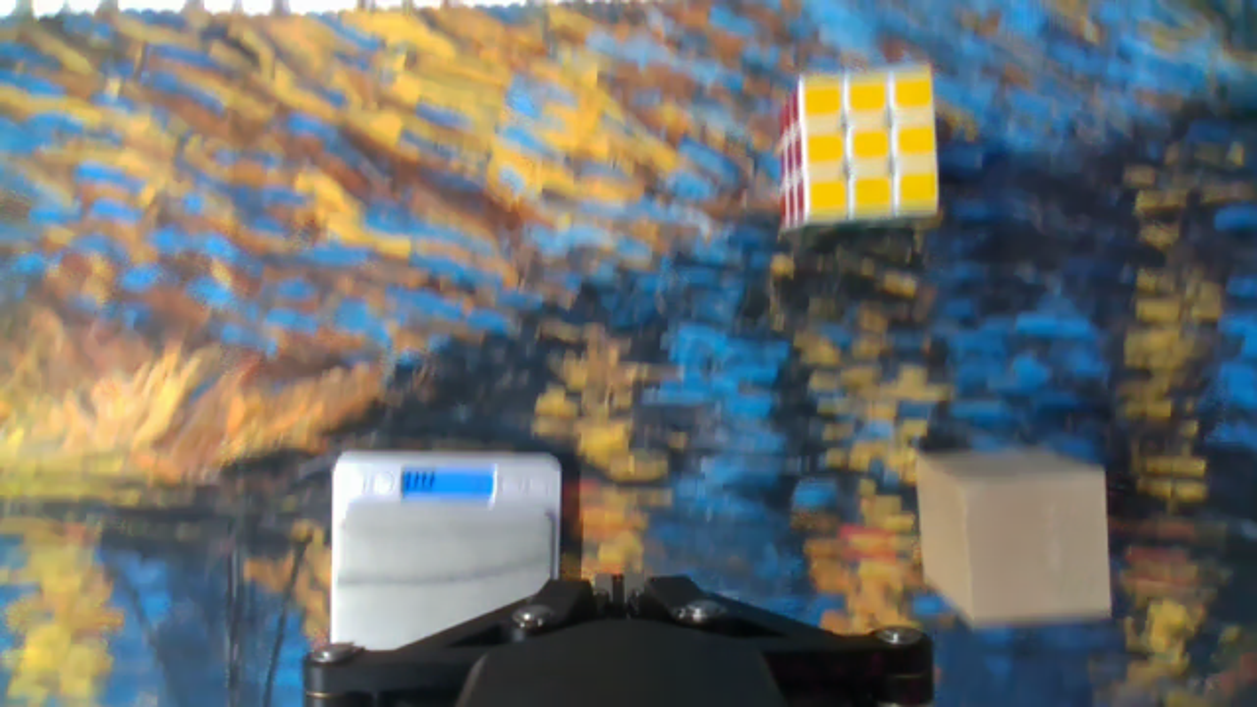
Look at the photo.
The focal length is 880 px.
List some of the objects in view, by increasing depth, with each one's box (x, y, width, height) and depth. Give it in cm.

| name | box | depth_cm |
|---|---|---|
| Rubik's cube | [778, 65, 161, 165] | 36.5 |
| brown cardboard box | [917, 450, 195, 176] | 36.5 |
| white digital scale | [330, 452, 232, 198] | 41.1 |

